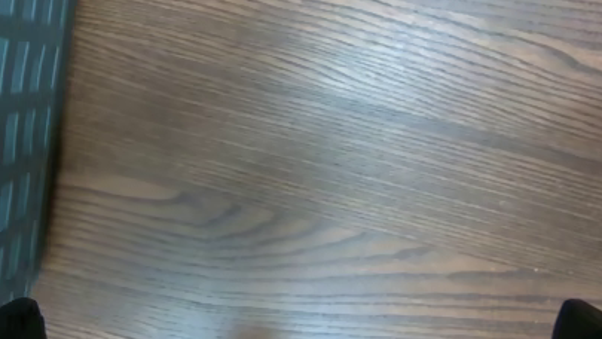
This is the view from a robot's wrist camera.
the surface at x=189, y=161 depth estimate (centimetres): 34.2
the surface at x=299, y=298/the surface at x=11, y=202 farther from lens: surface at x=299, y=298
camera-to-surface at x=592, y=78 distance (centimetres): 33.9
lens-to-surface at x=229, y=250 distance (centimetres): 35.5
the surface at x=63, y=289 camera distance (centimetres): 35.8
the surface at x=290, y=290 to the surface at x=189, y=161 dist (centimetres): 12.1
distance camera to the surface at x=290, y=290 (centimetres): 36.1
